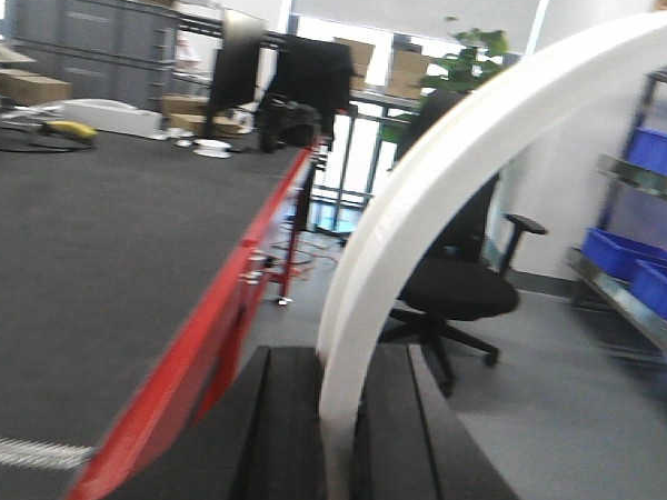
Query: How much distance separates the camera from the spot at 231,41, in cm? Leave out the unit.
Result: 176.7
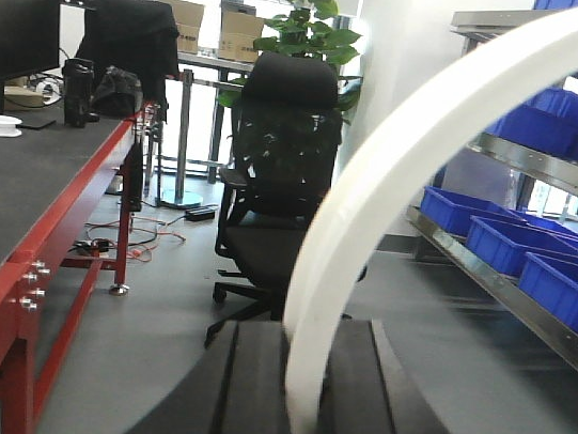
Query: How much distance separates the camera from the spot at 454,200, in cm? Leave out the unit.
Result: 282.9
